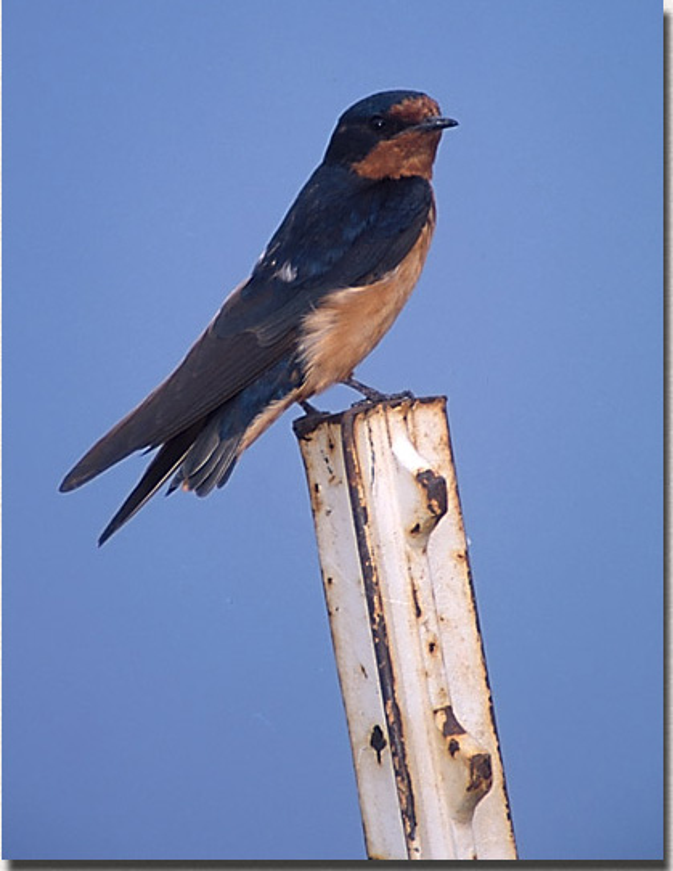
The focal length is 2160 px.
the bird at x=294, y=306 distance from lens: 65 centimeters
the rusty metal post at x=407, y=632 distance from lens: 57 centimeters
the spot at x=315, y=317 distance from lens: 65 centimeters
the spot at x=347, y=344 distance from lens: 65 centimeters
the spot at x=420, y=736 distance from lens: 57 centimeters
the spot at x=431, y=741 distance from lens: 57 centimeters
